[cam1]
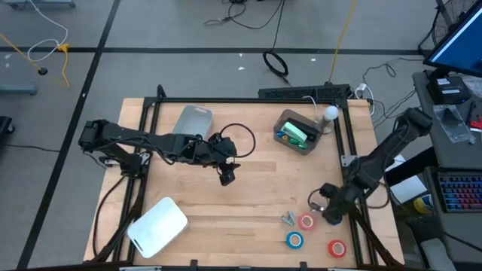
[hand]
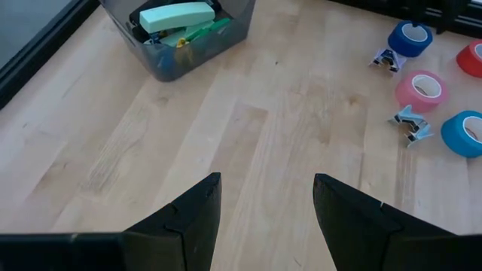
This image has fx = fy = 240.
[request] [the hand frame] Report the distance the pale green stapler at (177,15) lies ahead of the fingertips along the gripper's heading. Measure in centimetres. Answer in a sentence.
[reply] The axial distance from the jaws to the pale green stapler at (177,15) is 29.4 centimetres.
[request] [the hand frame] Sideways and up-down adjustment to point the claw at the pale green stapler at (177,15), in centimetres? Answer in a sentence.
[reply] Aligning the claw with the pale green stapler at (177,15) in the gripper's frame takes 10.6 centimetres left and 10.3 centimetres up.
